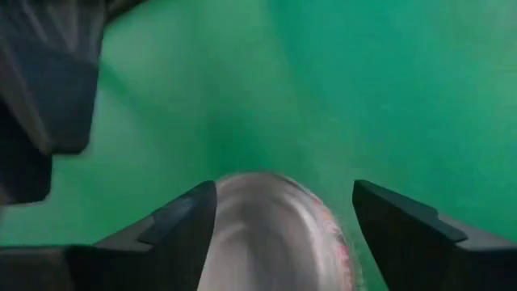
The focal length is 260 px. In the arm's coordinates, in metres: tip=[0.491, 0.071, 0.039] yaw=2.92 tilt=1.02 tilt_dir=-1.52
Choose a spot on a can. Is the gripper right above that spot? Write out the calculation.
Can: at (279, 250)
Going straight down, the gripper lands at: (309, 215)
Error right in the picture ≈ -0.017 m
Error up in the picture ≈ -0.015 m
Picture right, in the arm's axes = (cos(yaw), sin(yaw)) = (cos(2.92), sin(2.92)) = (-0.976, 0.220)
Picture up, in the arm's axes = (-sin(yaw), cos(yaw)) = (-0.220, -0.976)
Move = error right × picture right + error up × picture up = -0.017 × (-0.976, 0.220) + (-0.015) × (-0.220, -0.976) = (0.020, 0.011) m
Target = tip + move = (0.491, 0.071) + (0.020, 0.011) = (0.511, 0.082) m
Distance to move = √(0.020² + 0.011²) = 0.023 m
Lined up (within 0.02 m)? 0.023 ≥ 0.02, so no
